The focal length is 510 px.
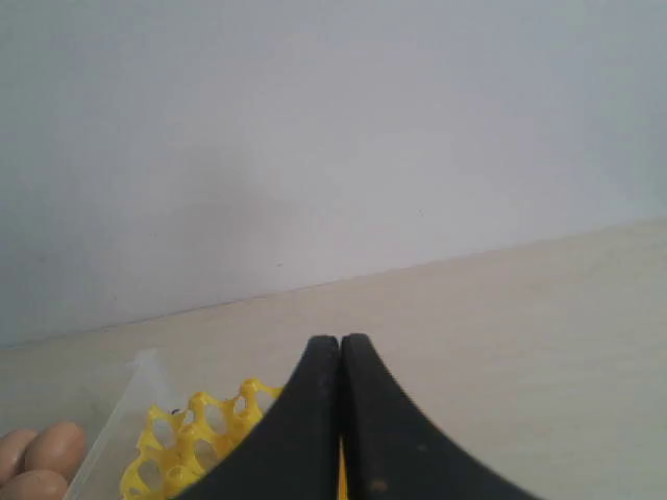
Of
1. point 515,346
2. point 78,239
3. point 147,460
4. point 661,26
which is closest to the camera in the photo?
point 147,460

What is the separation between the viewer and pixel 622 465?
359mm

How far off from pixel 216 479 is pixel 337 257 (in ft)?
2.18

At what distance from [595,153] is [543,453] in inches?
17.07

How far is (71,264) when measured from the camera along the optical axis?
0.73 meters

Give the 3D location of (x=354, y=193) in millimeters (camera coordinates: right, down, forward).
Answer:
(31, -50, 694)

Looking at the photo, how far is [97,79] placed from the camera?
0.64 m

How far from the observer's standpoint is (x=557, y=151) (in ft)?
2.20

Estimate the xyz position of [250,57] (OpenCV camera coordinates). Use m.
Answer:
(-0.099, -0.210, 0.627)

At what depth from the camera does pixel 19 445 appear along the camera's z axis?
452 millimetres

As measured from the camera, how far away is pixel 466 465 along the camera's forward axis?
0.07 metres

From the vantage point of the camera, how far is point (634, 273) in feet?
1.95

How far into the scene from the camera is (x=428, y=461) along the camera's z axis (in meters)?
0.07

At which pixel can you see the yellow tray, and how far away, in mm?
(193, 436), 413 mm

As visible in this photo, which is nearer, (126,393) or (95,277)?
(126,393)

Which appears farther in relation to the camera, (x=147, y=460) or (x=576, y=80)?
(x=576, y=80)

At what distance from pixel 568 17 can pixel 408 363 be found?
0.44m

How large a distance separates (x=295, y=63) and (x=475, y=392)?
1.392ft
